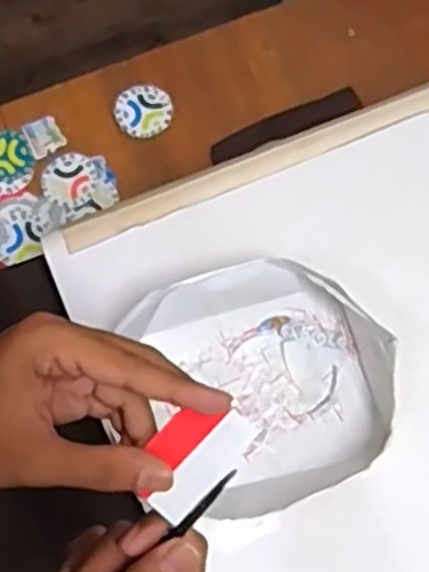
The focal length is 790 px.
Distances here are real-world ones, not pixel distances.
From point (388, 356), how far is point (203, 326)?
12.8cm

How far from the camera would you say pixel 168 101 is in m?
0.80

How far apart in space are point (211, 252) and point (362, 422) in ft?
0.54

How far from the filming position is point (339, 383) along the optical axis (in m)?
0.57

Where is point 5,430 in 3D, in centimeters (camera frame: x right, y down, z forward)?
(-9.5, 6.6, 35.0)

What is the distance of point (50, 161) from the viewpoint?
2.513 feet

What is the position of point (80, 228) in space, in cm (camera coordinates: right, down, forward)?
(-10.3, -4.5, 59.7)

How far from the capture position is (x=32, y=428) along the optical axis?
0.35 meters

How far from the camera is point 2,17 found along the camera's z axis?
171.4cm

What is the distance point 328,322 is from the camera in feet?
1.91

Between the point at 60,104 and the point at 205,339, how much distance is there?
350mm

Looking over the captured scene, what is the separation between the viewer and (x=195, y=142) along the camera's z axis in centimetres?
80.3

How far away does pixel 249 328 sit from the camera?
0.57 meters

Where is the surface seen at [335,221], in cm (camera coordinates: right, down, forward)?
(9.2, -5.0, 61.7)

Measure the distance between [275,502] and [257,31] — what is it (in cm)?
52.3

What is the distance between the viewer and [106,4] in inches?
71.02

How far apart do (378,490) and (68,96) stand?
488 millimetres
